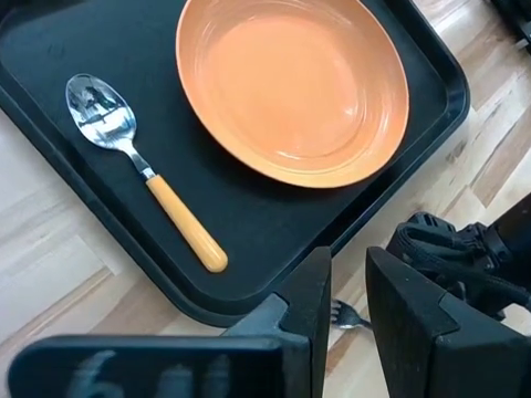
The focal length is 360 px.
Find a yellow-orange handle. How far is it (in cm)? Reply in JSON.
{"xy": [204, 244], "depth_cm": 30.7}
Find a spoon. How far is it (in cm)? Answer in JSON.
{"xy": [101, 112], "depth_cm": 29.1}
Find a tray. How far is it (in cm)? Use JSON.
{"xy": [37, 40], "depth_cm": 29.5}
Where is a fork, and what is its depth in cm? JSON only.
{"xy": [346, 320], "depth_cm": 35.6}
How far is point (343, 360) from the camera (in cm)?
34.7
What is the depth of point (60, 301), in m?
0.26
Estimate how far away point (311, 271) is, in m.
0.09
